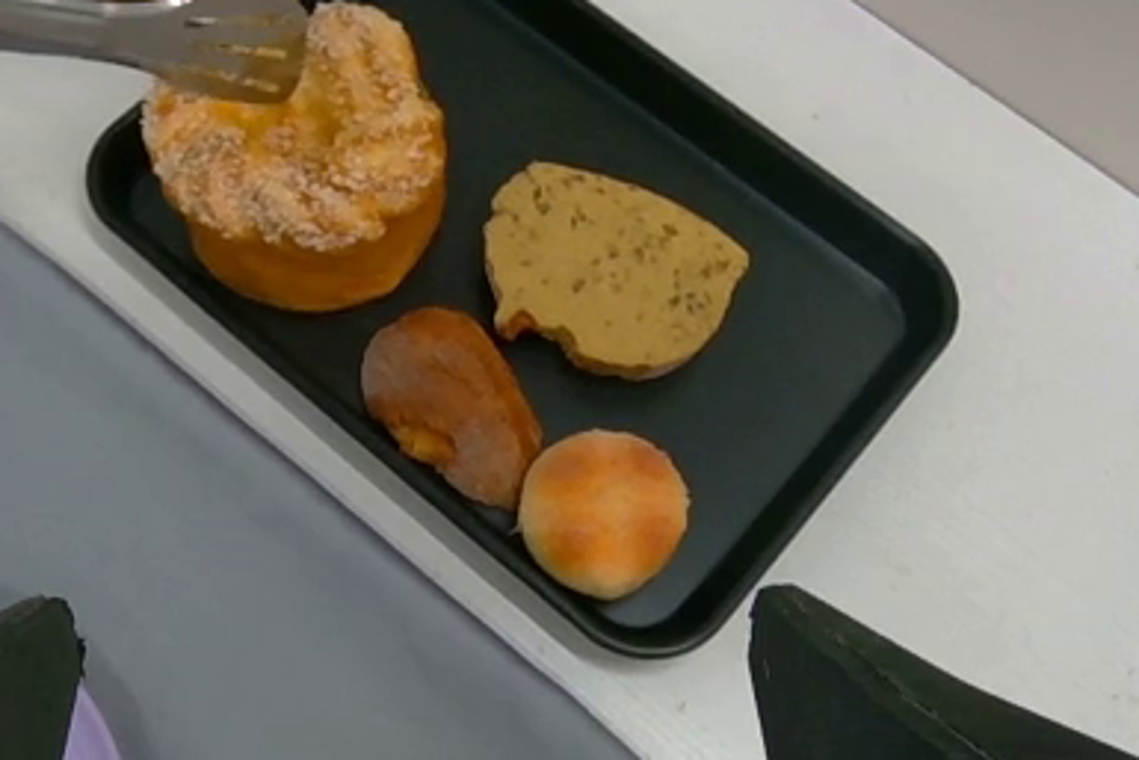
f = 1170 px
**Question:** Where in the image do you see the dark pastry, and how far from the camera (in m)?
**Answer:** (448, 406), 0.48 m

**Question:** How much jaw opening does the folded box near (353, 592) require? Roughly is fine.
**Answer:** I can't answer that: there isn't a folded box in the photo.

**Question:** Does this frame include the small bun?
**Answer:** yes

